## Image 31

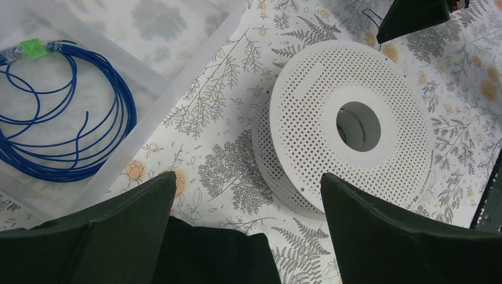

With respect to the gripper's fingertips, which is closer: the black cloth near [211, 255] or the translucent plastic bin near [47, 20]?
black cloth
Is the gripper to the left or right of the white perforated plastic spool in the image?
left
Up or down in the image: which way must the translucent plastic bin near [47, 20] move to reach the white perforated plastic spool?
down
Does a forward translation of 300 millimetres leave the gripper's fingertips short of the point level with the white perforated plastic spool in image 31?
No.
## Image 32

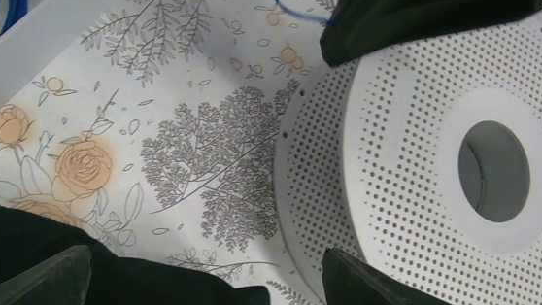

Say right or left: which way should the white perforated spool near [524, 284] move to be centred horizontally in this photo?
left
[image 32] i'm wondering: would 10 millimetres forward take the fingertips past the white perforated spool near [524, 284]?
No.
